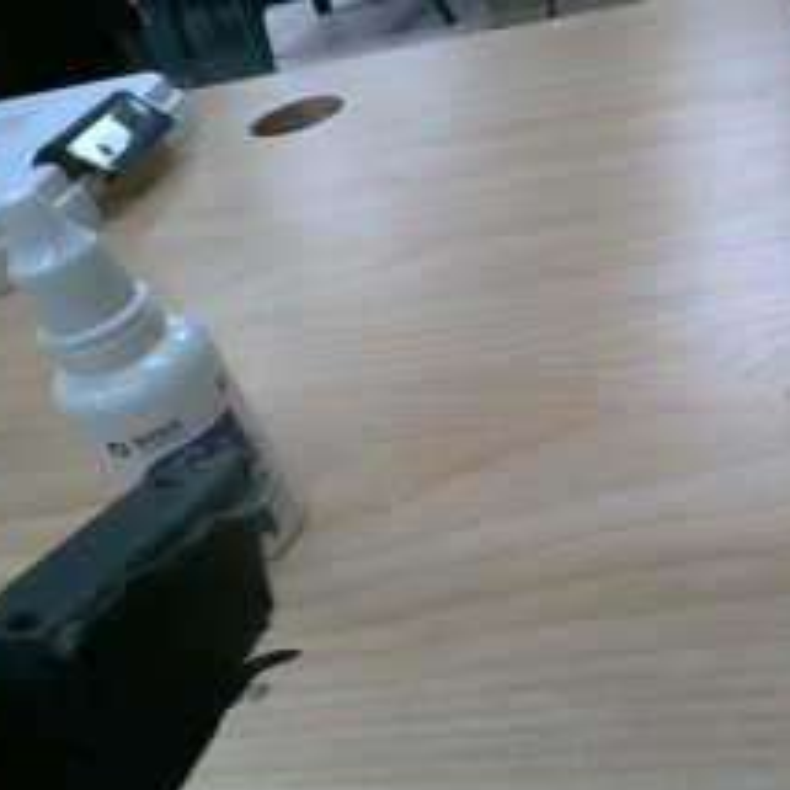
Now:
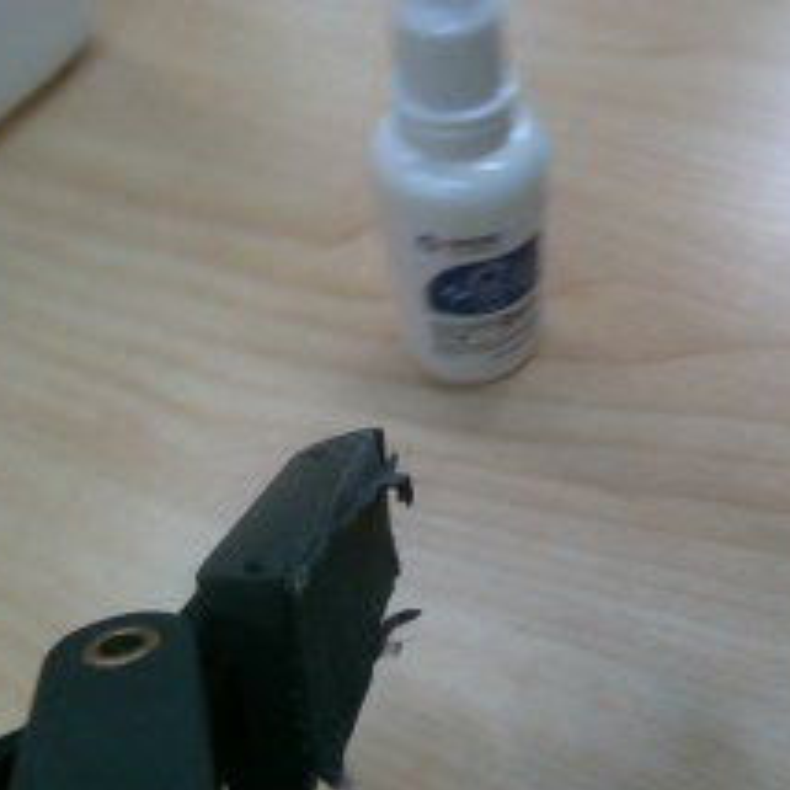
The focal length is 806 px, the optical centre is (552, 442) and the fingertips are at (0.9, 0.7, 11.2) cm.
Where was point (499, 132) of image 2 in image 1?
[149, 334]
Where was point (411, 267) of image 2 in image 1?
[121, 478]
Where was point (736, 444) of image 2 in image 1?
[496, 542]
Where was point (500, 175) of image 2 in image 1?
[157, 369]
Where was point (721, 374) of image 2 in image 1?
[477, 487]
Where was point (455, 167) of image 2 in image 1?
[116, 376]
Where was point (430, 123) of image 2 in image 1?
[70, 346]
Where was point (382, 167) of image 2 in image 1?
[58, 401]
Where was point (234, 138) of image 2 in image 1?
[36, 449]
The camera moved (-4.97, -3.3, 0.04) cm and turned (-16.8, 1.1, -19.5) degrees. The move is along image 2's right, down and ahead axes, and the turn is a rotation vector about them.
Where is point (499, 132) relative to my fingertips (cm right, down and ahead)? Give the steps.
Match in image 1: (149, 334)
Lens distortion: small
With the camera's turn undone = (149, 334) rotated by (16.8, -1.1, 19.5) degrees = (191, -77)
Disparity in x = 191 - 499 = -308 px
Pixels from centre = 191 - 552 = -361 px
Depth = (focal length * move right - pixels from centre * move ahead) / disparity = (806 * (-4.97) - (-361) * 0.04) / (-308) = (-4005.82 - (-14.44)) / (-308) = -3991.38 / (-308) = 13.0 cm
Right of the camera = (x - centre x) * depth / focal length = (499 - 552) * 13.0 / 806 = -0.9 cm
Down from the camera = (y - centre y) * depth / focal length = (132 - 442) * 13.0 / 806 = -5.0 cm
From the fingertips = (right, down, depth) - fingertips = (-0.9, -5.0, 13.0) - (0.9, 0.7, 11.2) = (-1.8, -5.7, 1.8) cm
If I closed now, would that point be between the fingertips? no
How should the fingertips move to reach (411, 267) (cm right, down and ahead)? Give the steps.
Match in image 1: (121, 478)
Lens distortion: small
With the camera's turn undone = (121, 478) rotated by (16.8, -1.1, 19.5) degrees = (130, 79)
Disparity in x = 130 - 411 = -281 px
Pixels from centre = 130 - 552 = -422 px
Depth = (focal length * move right - pixels from centre * move ahead) / disparity = (806 * (-4.97) - (-422) * 0.04) / (-281) = (-4005.82 - (-16.88)) / (-281) = -3988.94 / (-281) = 14.2 cm
Right of the camera = (x - centre x) * depth / focal length = (411 - 552) * 14.2 / 806 = -2.5 cm
Down from the camera = (y - centre y) * depth / focal length = (267 - 442) * 14.2 / 806 = -3.1 cm
From the fingertips = (right, down, depth) - fingertips = (-2.5, -3.1, 14.2) - (0.9, 0.7, 11.2) = (-3.4, -3.8, 3.0) cm
If I closed now, would that point be between the fingertips? no
